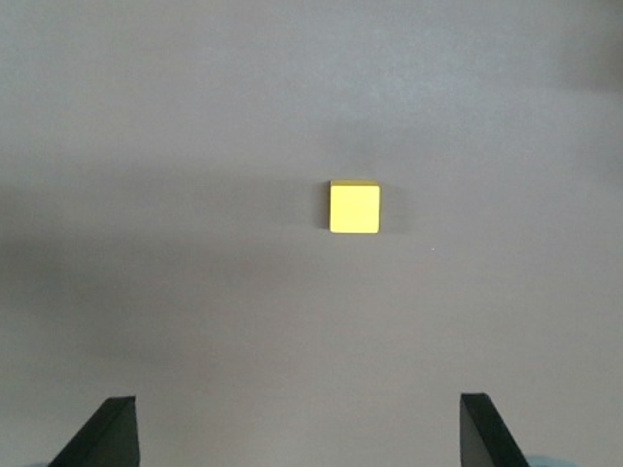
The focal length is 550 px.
**In the wrist view, how should the gripper be shifted to sit in line with the yellow block?**
right by 1.3 inches; up by 0.4 inches

**Determine the axial distance between the fingertips and the yellow block.**
16.0 inches

